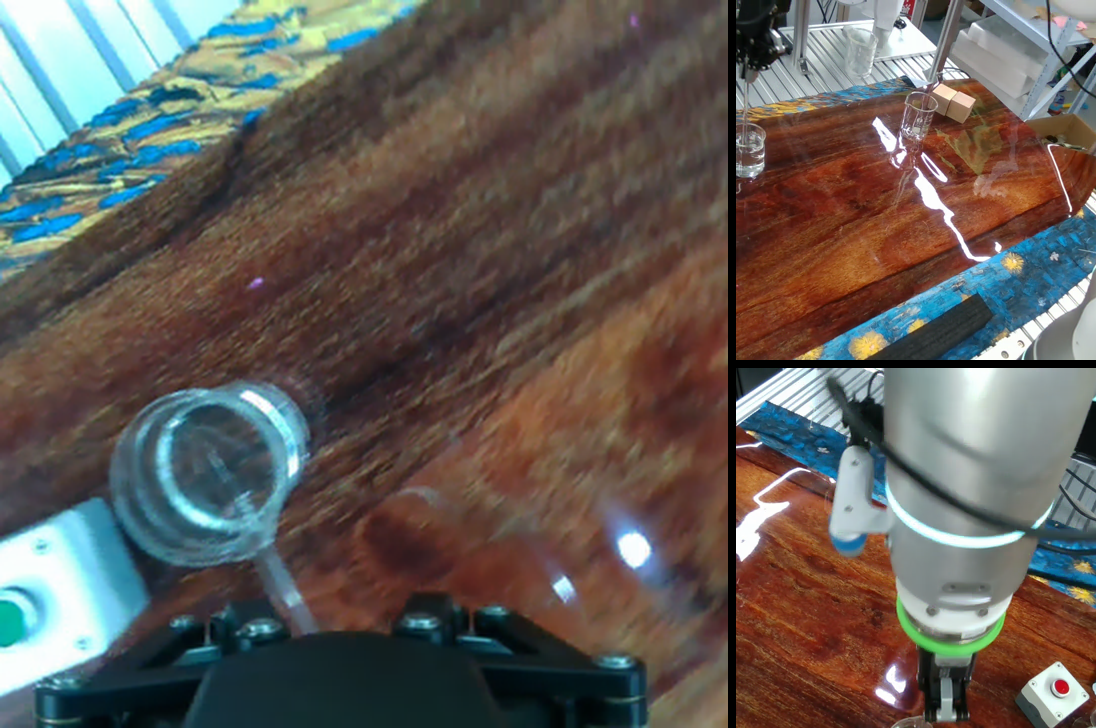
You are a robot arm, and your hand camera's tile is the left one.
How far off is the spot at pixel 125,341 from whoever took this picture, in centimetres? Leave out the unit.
51.7
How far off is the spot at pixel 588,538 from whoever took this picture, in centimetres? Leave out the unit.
50.7
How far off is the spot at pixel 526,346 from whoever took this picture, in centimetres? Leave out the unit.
50.4
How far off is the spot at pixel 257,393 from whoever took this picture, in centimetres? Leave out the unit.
48.7
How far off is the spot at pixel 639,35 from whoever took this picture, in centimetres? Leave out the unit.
49.2
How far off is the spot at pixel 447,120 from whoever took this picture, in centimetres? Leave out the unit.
50.0
